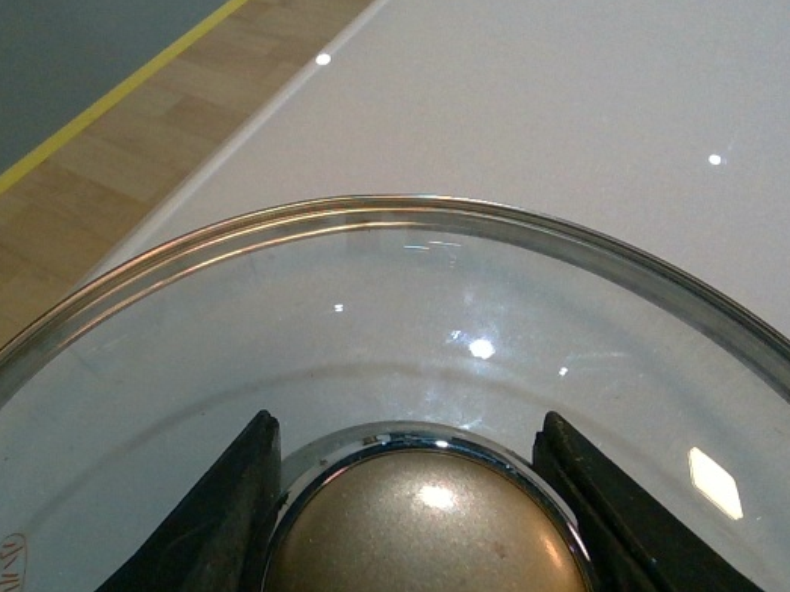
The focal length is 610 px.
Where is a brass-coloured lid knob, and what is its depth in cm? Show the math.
Position in the image: (420, 553)
Opposite edges: (275, 554), (570, 554)
Size in pixels = 570 − 275 = 295 px
Physical size ≈ 3.7 cm
Distance = focal length × physical size ÷ size in pixels = 610 × 3.7 ÷ 295 = 7.7 cm
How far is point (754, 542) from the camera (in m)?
0.136
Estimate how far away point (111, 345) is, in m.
0.162
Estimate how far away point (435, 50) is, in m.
0.312
